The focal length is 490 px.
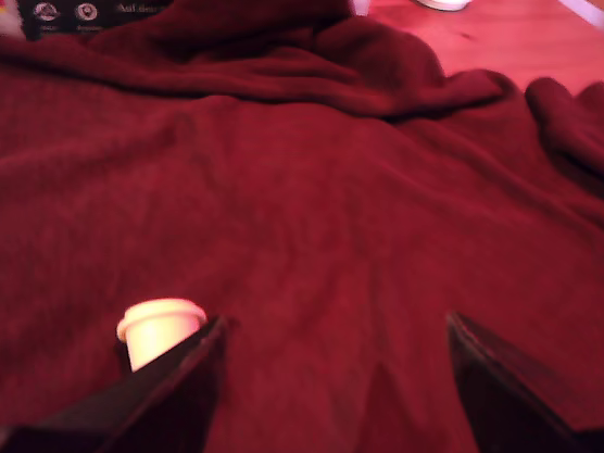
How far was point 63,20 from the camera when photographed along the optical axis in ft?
1.15

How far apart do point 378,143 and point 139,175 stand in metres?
0.16

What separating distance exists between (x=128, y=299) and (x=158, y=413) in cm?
16.5

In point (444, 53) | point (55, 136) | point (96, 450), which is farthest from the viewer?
point (444, 53)

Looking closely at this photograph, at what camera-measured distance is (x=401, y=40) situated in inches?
14.32

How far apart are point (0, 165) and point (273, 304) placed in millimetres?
173

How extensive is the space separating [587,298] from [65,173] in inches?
12.24

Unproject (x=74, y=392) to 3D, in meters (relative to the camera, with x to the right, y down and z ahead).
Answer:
(-0.096, 0.070, 0.211)

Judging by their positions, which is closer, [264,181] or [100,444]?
[100,444]

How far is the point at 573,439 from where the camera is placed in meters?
0.07

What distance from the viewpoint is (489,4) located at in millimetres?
552

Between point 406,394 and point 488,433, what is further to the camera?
point 406,394

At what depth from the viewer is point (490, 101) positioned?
0.39 meters

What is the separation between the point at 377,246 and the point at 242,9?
0.640 feet

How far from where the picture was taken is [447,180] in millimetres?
335

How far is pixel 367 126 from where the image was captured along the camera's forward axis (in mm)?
360

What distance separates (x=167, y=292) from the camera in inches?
9.76

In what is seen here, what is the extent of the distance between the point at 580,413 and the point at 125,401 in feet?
0.25

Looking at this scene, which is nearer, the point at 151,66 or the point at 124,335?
the point at 124,335

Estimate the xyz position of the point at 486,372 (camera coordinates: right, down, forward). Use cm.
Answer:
(3.8, 3.0, 10.0)

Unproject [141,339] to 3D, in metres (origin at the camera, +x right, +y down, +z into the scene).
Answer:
(-0.067, 0.047, 0.209)

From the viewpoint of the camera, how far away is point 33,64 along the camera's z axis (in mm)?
337

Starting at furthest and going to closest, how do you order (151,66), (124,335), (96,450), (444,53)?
(444,53)
(151,66)
(124,335)
(96,450)
